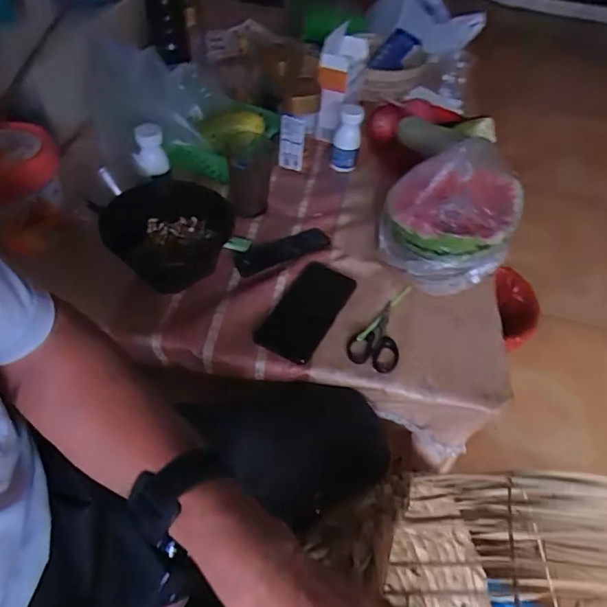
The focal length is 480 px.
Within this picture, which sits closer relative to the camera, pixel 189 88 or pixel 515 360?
pixel 189 88

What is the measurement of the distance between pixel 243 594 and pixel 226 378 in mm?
372

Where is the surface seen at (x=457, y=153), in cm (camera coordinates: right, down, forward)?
(19.6, -19.1, 61.6)

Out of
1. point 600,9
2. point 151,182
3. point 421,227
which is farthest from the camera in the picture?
point 600,9

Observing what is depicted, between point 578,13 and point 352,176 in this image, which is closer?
point 352,176

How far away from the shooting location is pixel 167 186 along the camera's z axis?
697 millimetres

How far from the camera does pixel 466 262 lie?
61.6cm

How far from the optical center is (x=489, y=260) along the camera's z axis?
61.9 cm

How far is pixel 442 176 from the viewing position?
24.79 inches

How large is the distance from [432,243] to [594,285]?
1.04m

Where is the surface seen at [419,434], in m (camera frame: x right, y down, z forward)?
(0.157, 0.176, 0.653)

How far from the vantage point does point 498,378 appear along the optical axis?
605 millimetres

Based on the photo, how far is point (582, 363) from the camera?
106.1 cm

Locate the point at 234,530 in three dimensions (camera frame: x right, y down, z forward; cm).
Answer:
(-4.1, 13.6, 29.1)

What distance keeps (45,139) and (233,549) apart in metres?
0.57

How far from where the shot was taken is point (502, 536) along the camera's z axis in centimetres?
67.3

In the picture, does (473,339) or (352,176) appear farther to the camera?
(352,176)

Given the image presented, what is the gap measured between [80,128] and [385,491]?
0.78 metres

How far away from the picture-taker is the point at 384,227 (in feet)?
2.18

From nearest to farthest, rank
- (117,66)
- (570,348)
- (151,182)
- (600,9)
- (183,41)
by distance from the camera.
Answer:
(151,182), (117,66), (183,41), (570,348), (600,9)

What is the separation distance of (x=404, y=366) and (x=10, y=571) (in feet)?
1.52

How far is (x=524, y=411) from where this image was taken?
1144 mm

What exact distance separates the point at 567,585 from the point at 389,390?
374 millimetres
